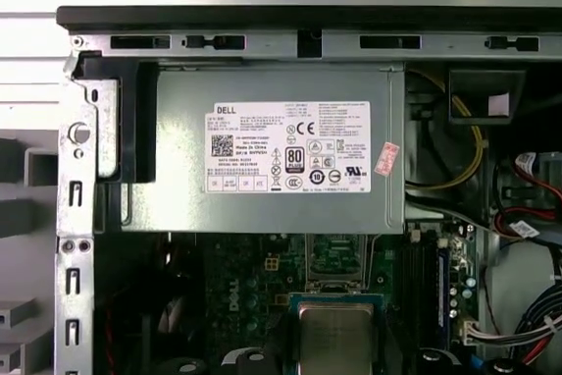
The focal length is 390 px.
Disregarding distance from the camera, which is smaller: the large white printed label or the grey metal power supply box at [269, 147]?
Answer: large white printed label
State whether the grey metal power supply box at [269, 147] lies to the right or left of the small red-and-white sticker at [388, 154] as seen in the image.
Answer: left
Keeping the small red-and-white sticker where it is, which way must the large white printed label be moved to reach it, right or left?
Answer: right
